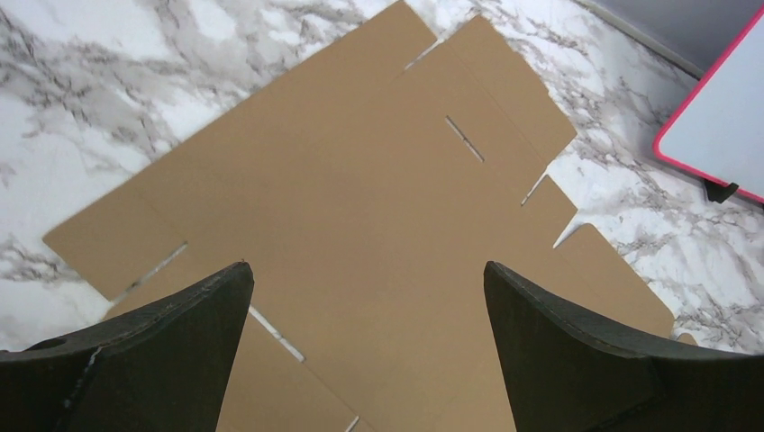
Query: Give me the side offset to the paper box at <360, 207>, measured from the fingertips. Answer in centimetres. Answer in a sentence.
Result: The left-right offset of the paper box at <360, 207> with respect to the end effector is 1.3 centimetres to the left.
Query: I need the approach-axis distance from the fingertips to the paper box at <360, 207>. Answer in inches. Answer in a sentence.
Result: The along-axis distance from the fingertips to the paper box at <360, 207> works out to 5.7 inches.
